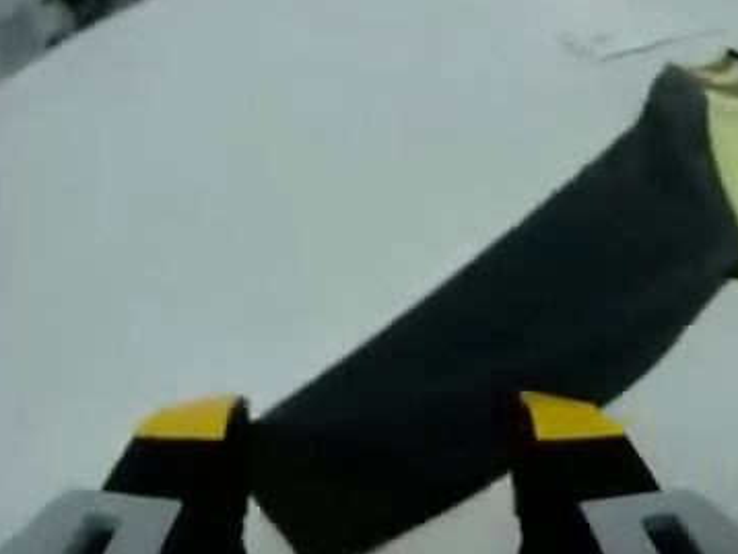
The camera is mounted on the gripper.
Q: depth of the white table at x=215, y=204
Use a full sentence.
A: The camera sees the white table at x=215, y=204 at a depth of 11.5 in.
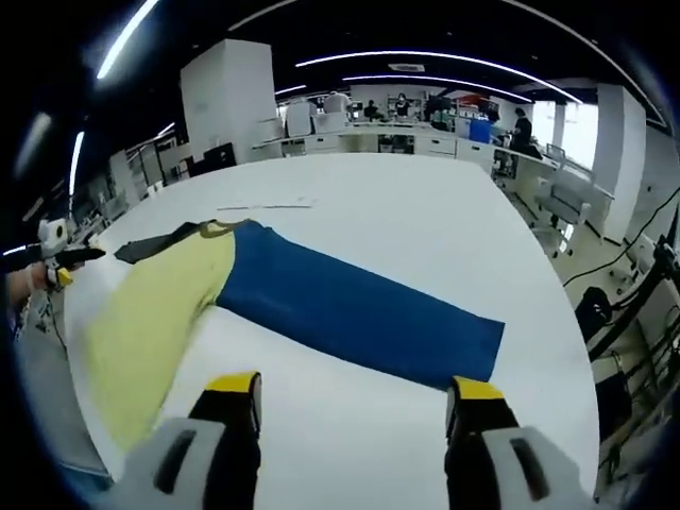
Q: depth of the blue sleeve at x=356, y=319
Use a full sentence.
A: The camera sees the blue sleeve at x=356, y=319 at a depth of 8.4 in.
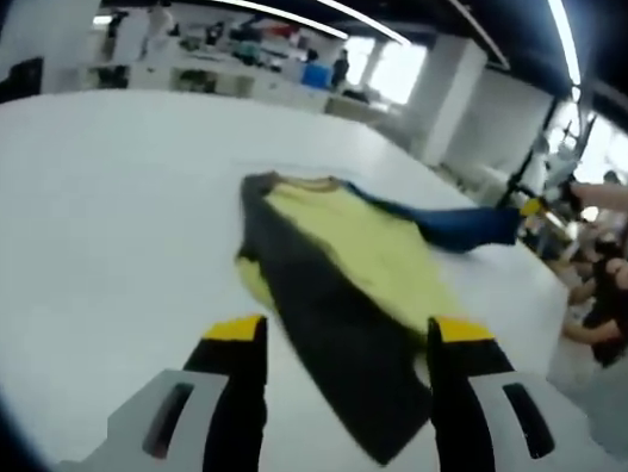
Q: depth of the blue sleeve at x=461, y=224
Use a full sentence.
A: The camera sees the blue sleeve at x=461, y=224 at a depth of 15.9 in.
